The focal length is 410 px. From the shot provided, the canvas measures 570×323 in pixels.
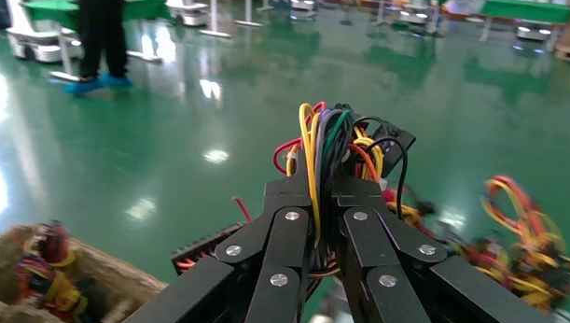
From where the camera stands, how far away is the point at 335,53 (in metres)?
4.79

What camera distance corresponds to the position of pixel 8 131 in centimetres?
271.5

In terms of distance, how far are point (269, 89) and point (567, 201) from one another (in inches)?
93.77

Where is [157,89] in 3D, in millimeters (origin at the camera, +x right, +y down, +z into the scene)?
(-1094, -621, 3497)

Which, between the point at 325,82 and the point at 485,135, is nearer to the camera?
the point at 485,135

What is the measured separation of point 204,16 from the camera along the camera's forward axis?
5.83m

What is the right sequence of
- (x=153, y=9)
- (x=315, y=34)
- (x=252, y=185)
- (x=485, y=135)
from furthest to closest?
1. (x=315, y=34)
2. (x=153, y=9)
3. (x=485, y=135)
4. (x=252, y=185)

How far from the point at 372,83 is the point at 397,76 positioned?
16.38 inches

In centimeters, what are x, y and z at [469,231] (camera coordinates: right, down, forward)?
(98.1, 36.9, 213.9)

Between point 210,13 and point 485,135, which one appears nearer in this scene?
point 485,135

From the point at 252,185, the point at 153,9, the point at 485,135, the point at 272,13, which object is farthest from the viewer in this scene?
the point at 272,13

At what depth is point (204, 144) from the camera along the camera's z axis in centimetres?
268.0

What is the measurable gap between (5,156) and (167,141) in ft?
3.07

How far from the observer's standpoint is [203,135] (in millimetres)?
2787

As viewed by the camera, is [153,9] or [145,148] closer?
[145,148]

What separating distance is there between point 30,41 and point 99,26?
3.653 ft

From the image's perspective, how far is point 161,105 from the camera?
10.527ft

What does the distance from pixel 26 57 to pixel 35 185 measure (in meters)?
2.40

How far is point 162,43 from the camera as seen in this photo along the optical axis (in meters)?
4.77

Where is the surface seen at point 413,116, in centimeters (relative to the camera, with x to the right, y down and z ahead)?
(107.4, -37.8, 336.7)

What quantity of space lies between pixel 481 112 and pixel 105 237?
10.231 ft

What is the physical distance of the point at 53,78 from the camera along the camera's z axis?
11.888ft

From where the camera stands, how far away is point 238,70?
4.03 meters
